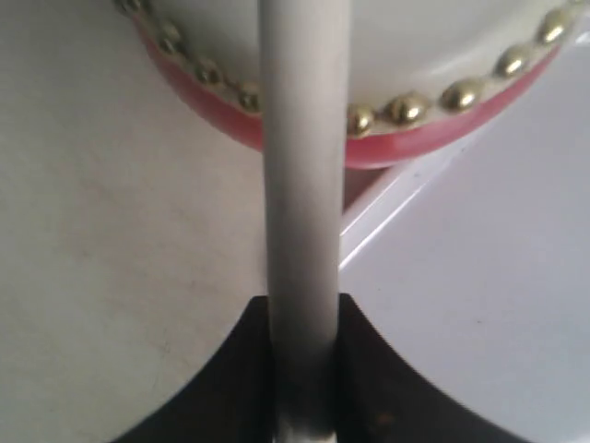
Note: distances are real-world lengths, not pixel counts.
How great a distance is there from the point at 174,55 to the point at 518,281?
17.3cm

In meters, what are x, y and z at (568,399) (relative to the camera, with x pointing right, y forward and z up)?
(0.122, 0.204, -0.087)

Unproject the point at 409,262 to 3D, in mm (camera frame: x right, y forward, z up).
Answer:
(53, 207, -27)

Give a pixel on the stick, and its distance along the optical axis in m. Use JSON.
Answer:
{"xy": [302, 165], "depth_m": 0.071}

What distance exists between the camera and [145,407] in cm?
21.7

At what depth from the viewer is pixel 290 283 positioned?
0.262ft

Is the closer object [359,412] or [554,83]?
[359,412]

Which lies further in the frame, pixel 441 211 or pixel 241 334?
pixel 441 211

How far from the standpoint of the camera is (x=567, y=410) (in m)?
0.20

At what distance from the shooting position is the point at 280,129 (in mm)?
70

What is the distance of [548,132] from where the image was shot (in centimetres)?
20.5

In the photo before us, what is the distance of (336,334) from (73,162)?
0.578 ft

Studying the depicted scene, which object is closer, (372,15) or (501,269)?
(372,15)

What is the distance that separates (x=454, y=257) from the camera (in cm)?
20.6

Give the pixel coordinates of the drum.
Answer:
(396, 137)

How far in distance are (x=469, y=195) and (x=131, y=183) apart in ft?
0.52

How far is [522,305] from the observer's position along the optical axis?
20.5 centimetres

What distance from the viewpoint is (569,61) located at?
0.668ft

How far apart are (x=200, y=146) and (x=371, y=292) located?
0.10 meters
